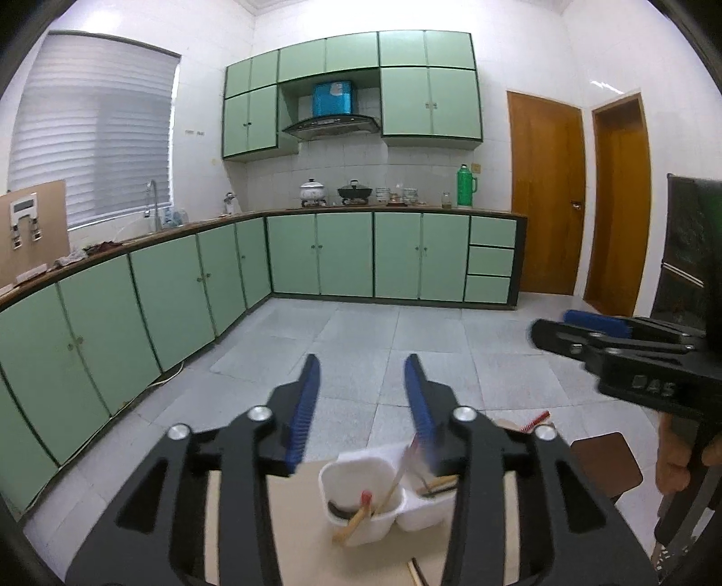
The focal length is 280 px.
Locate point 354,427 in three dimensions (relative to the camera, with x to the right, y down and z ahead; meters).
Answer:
(-0.036, 0.523, 1.024)

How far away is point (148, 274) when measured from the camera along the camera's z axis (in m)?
1.079

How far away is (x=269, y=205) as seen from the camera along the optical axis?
8.771 ft

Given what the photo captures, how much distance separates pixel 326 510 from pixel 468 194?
2072 millimetres

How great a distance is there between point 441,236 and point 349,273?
2.567 feet

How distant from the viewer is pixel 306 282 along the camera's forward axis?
2323 mm

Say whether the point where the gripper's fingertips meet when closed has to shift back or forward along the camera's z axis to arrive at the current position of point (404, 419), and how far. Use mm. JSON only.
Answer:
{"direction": "forward", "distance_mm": 930}

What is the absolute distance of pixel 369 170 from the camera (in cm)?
238.4

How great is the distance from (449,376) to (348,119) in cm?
193.8

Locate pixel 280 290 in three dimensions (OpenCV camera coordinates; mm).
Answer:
(-743, -55, 2401)

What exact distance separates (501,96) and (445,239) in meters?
1.619

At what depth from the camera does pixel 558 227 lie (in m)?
2.188

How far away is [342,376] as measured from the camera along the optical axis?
1.355m

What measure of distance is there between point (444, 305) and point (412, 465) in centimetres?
200.5

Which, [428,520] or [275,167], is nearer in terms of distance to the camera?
[428,520]

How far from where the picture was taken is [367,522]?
17.4 centimetres

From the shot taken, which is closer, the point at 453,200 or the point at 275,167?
the point at 453,200

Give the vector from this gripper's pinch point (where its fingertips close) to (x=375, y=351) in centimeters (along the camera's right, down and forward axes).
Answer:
(7.0, 28.3, 143.9)

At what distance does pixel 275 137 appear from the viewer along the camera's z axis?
200.8 centimetres

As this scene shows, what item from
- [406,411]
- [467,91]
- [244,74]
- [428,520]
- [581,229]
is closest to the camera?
[428,520]

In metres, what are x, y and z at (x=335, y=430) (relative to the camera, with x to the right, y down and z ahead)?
(-0.109, 0.533, 1.006)

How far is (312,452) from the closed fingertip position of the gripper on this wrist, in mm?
955

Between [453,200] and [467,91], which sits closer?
[467,91]

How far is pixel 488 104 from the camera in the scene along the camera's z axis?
1924 millimetres

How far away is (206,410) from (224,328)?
75.5cm

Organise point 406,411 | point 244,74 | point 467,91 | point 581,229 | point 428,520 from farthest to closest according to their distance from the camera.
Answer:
point 581,229 → point 244,74 → point 467,91 → point 406,411 → point 428,520

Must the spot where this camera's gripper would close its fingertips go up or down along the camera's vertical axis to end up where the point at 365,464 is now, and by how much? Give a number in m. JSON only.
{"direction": "down", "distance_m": 0.132}
